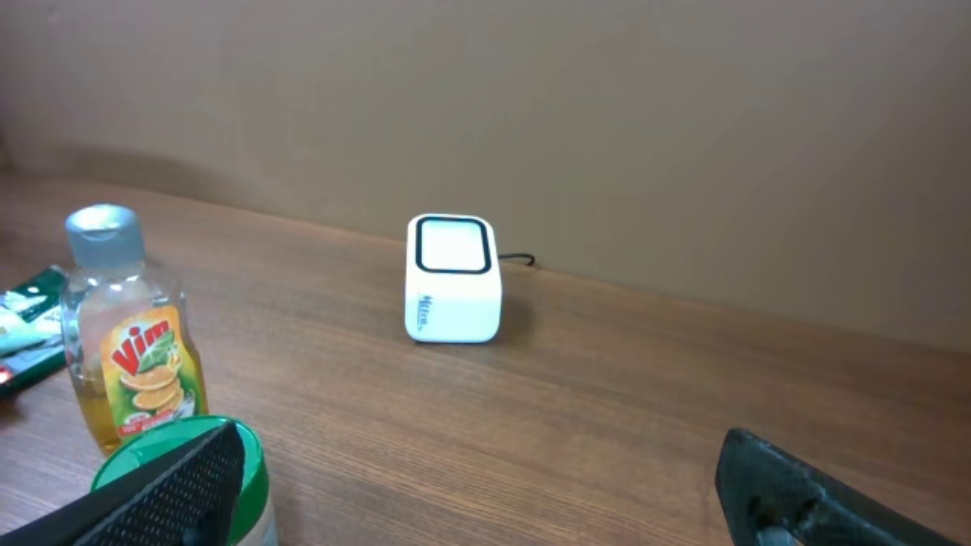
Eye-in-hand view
Q: In top-left-origin pixel coordinates, is the y of the jar at 254,496 minus the y of the yellow bottle at 131,342 negative or positive?
A: positive
Q: Which of the yellow bottle at 131,342 or the jar at 254,496 sits with a smaller gap to the image's lower border?
A: the jar
Q: If only the right half of the picture were kept, would the yellow bottle at 131,342 be cropped out?
A: yes
